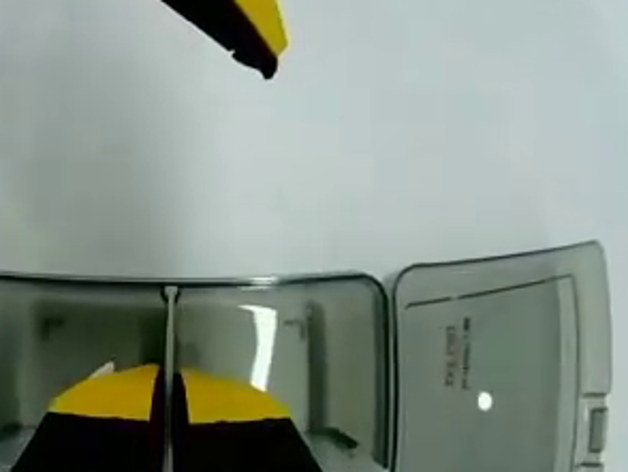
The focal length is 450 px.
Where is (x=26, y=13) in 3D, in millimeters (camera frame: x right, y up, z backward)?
(-127, 102, -156)

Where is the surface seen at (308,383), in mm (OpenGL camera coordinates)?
(1, -53, -157)

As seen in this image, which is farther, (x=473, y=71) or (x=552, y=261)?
(x=473, y=71)

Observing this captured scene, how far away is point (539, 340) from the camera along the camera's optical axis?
0.16m

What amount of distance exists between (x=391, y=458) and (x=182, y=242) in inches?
4.03

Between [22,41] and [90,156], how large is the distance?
69mm

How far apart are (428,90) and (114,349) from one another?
171 mm

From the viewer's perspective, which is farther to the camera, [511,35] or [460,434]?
[511,35]

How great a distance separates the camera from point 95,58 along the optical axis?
0.16 m

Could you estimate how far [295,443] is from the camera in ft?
0.26

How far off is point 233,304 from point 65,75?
116 mm

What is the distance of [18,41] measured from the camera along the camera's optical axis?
153mm

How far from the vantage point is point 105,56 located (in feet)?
0.53

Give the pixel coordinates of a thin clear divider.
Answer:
[169,325]

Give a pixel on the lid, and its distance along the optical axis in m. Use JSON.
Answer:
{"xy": [492, 396], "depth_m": 0.149}

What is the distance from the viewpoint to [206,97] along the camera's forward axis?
17.0 centimetres

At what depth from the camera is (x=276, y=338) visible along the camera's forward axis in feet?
0.52

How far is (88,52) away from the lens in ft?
0.53

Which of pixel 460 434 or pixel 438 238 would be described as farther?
pixel 438 238
